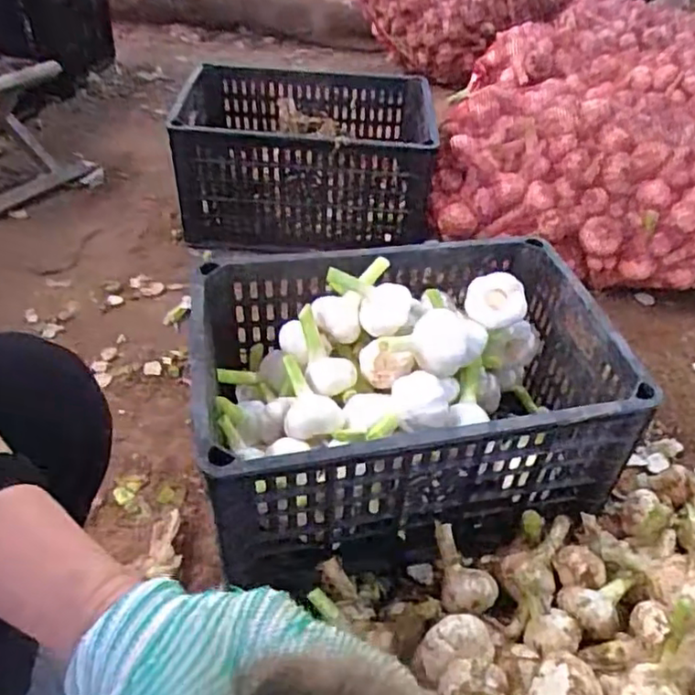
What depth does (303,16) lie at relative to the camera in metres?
1.905

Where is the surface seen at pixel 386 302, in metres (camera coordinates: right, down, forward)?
(0.045, -0.052, 0.713)

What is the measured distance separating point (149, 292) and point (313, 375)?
49.5 cm

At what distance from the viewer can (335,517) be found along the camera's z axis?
2.044 feet

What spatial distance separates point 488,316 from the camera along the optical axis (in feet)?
2.473

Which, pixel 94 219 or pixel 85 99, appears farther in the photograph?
pixel 85 99

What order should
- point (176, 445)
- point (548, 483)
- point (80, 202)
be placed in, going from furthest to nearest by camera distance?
point (80, 202), point (176, 445), point (548, 483)

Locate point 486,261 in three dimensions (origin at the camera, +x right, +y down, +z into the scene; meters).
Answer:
(0.183, -0.113, 0.813)

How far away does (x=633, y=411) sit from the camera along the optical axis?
592 millimetres

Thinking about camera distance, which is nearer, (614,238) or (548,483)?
(548,483)

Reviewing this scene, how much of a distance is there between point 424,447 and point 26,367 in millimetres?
321

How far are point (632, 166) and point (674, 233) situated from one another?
135 mm

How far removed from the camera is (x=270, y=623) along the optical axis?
252 mm

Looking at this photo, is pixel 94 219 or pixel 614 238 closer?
pixel 614 238

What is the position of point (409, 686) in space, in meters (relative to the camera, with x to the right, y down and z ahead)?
(0.024, 0.132, 0.243)

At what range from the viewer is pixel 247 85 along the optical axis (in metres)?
1.221

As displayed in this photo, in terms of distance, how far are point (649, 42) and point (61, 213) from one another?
153.9 cm

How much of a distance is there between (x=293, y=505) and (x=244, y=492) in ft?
0.179

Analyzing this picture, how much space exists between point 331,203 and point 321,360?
540 millimetres

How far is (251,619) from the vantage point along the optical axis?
0.827ft

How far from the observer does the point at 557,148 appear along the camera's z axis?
1.085m

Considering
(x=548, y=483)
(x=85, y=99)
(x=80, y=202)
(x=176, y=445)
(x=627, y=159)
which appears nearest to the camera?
(x=548, y=483)

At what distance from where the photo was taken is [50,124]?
1.551 metres
